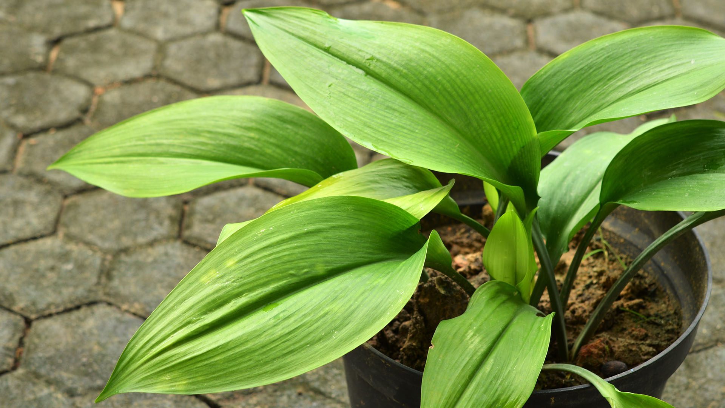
Please tell me how long the black plastic pot is.

0.250 metres

Judging from the image, how far is the plant stem at (552, 289) from the pot rim at (623, 374)?

0.091 metres

